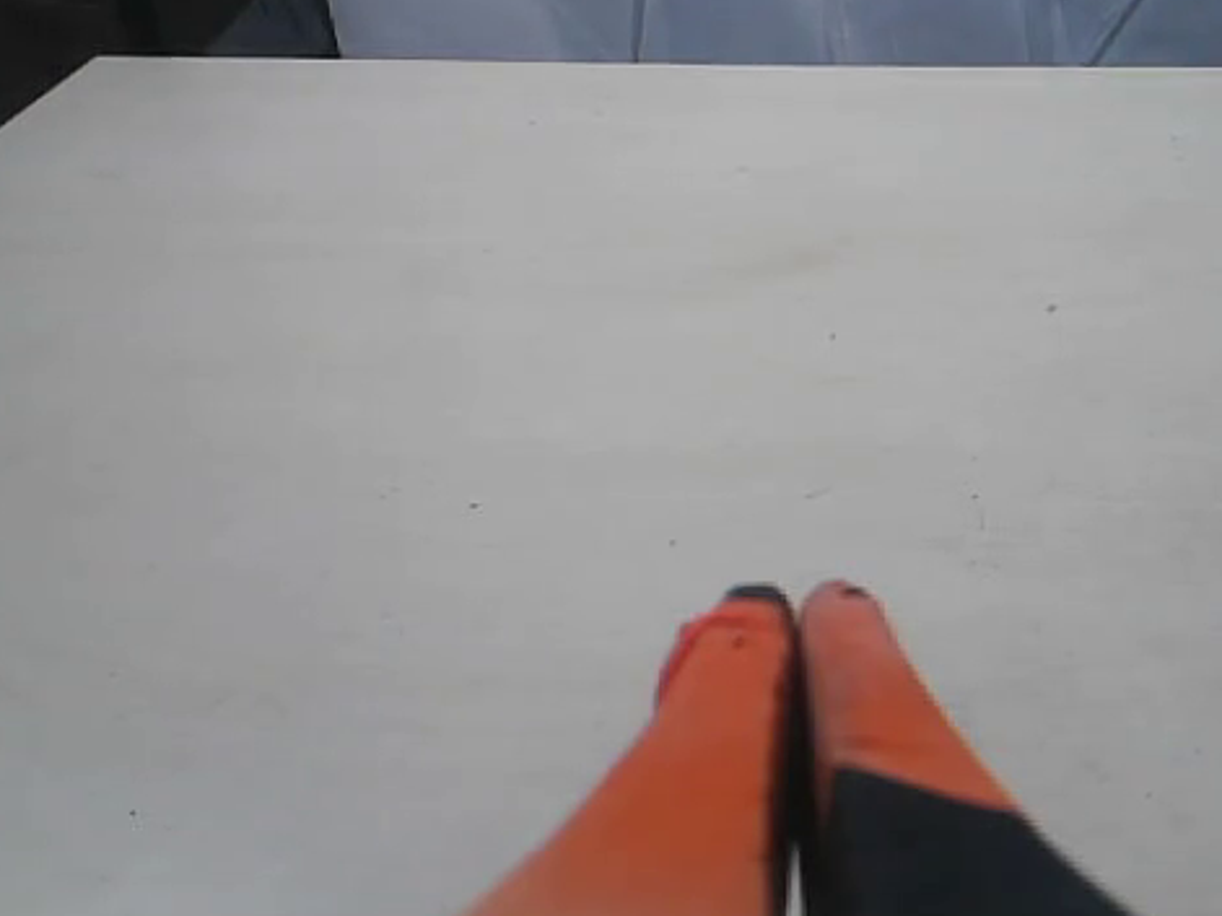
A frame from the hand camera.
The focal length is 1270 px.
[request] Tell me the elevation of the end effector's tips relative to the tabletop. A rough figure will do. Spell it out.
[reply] One hundred seventy-two millimetres.
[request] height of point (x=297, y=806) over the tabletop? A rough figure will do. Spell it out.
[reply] Zero millimetres.
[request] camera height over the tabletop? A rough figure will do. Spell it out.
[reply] Two hundred sixty-six millimetres.
